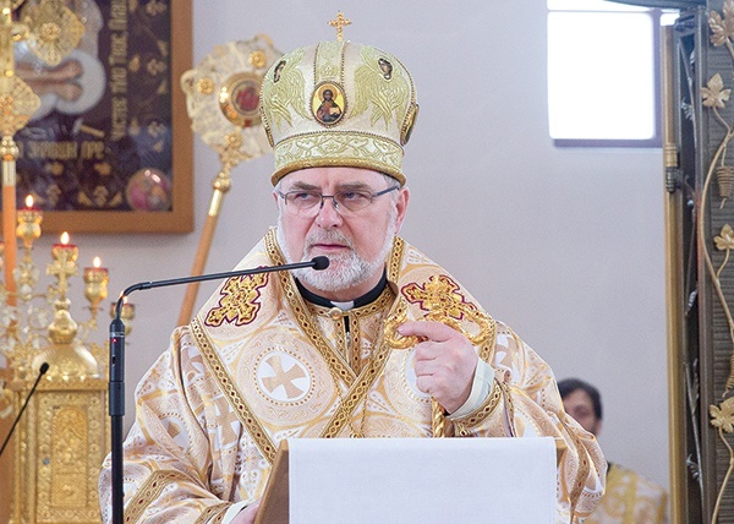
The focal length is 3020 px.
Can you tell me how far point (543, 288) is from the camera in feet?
49.4

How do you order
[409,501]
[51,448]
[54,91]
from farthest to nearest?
1. [54,91]
2. [51,448]
3. [409,501]

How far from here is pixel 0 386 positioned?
11.4m

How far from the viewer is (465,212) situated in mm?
14967

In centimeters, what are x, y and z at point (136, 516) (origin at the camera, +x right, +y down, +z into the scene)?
(-54, 59, 705)

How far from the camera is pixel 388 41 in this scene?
14.8m

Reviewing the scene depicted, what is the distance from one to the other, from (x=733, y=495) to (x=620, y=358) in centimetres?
556

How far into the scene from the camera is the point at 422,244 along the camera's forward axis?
14822mm

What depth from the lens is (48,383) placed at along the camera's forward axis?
36.7ft

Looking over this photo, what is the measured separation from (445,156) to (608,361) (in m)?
1.32

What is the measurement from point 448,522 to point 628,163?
31.1 feet

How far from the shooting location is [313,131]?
26.0 ft

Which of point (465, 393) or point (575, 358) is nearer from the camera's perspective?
point (465, 393)

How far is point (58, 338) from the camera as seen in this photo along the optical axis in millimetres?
11401

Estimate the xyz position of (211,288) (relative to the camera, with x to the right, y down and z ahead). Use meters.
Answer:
(-0.74, 0.13, 14.41)

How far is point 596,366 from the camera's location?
15.1 meters

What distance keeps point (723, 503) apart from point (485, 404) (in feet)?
9.25

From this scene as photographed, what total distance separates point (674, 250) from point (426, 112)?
16.3 ft

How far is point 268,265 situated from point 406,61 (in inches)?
273

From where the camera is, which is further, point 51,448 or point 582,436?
point 51,448

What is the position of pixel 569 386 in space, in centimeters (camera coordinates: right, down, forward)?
(98, 60, 1465)

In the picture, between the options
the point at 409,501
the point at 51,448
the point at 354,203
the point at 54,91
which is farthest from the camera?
the point at 54,91
